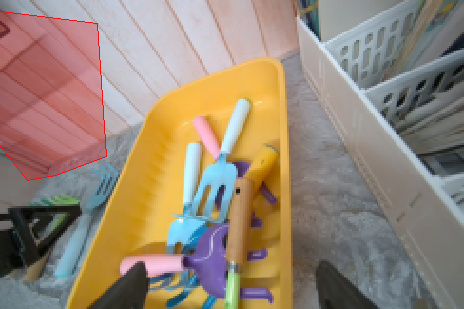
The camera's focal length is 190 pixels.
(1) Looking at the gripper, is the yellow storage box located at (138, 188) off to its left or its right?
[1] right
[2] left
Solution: 2
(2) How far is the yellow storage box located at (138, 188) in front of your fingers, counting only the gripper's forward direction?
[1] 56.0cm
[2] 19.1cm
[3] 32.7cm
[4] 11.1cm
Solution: 2
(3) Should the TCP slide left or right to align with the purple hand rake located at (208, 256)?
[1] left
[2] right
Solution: 1
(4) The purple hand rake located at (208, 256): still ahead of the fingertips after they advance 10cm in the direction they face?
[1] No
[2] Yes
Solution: 1
